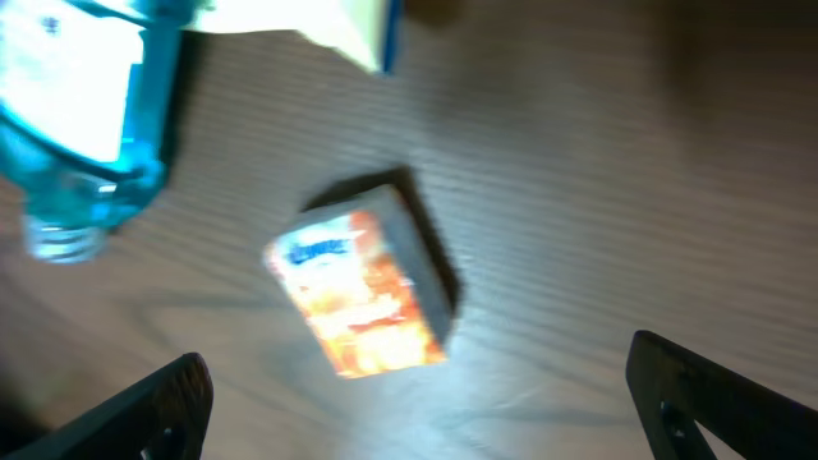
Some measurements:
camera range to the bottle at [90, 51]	0.136 meters
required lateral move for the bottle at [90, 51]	Left
